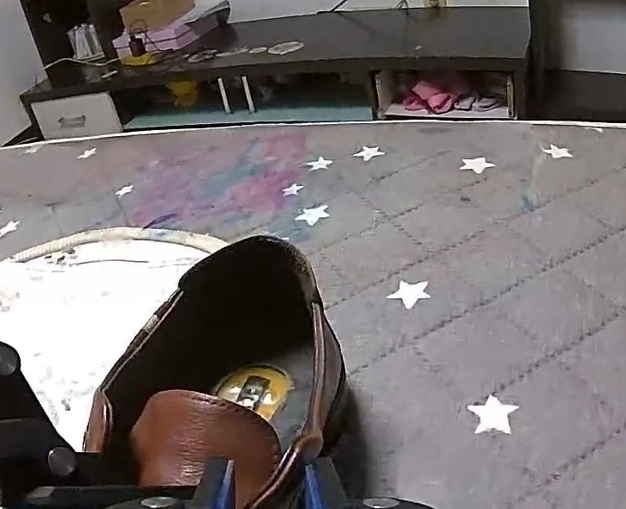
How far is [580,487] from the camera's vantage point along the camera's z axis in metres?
0.23

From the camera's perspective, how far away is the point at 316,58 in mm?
1957

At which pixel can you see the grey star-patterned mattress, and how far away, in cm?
[617, 302], 32.0 cm

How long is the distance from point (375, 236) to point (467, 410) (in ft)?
0.52

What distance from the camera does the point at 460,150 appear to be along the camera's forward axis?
0.49 m

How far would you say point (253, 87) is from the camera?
2208 millimetres

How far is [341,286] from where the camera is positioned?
1.236ft

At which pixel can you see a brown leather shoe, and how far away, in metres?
(247, 380), 0.287 metres

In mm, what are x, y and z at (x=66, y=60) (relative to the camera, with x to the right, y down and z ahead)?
(-1052, -863, 2570)

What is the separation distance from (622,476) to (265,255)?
179mm

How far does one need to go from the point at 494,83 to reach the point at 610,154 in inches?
58.33

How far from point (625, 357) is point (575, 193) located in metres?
0.16

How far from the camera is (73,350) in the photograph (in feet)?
1.23

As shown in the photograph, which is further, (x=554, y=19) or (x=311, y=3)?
(x=311, y=3)

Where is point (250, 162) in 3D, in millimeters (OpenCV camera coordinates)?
(-53, -79, 542)

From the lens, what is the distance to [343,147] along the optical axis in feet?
1.74

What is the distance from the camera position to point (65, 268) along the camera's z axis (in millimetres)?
459

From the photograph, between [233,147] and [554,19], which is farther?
[554,19]

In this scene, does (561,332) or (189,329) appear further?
(561,332)
